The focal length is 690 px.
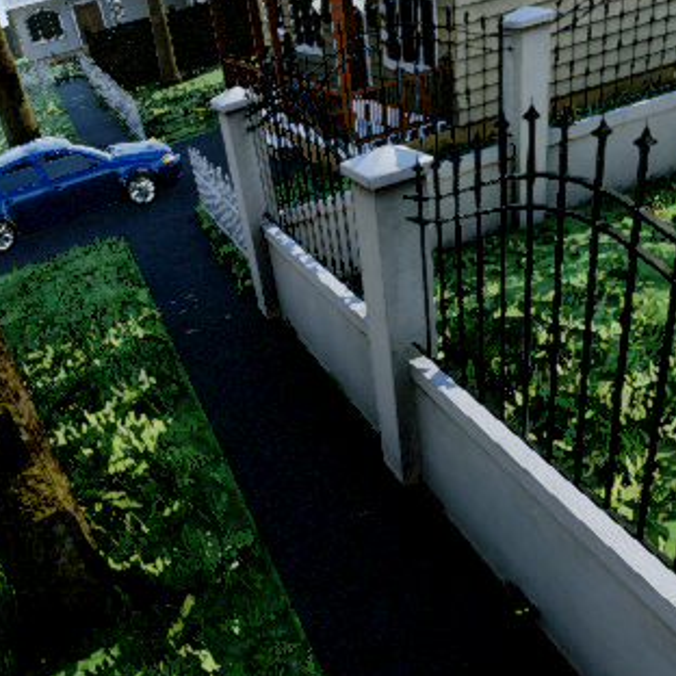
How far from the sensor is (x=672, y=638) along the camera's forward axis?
10.3 ft

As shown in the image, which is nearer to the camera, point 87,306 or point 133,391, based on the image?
point 133,391

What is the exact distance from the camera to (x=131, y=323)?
8416mm

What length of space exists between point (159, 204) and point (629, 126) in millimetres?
7639

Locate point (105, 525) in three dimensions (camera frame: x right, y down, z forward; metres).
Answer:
(-1.95, 1.57, 5.45)

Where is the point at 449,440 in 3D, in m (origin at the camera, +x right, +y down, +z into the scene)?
(0.69, 0.69, 4.70)

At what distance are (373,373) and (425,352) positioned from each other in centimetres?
67

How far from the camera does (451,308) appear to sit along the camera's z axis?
766cm

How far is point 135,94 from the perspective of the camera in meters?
24.3

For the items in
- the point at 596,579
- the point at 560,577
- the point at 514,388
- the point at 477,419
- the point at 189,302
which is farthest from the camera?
the point at 189,302

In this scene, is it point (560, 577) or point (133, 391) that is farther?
point (133, 391)

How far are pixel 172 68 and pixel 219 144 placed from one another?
32.9 feet

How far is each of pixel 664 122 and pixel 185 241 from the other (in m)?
6.56

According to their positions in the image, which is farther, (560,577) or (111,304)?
(111,304)

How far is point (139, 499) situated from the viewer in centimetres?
564

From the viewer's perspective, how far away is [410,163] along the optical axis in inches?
169

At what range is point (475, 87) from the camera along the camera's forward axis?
39.3ft

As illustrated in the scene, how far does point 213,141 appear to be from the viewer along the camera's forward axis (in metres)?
15.9

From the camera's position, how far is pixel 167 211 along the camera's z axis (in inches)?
486

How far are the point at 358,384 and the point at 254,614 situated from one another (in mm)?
2322

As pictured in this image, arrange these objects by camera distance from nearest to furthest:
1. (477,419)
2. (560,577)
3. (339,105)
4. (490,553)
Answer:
(560,577), (477,419), (490,553), (339,105)

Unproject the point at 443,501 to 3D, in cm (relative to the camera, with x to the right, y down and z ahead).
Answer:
(72, 120, 513)

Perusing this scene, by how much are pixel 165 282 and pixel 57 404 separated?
114 inches
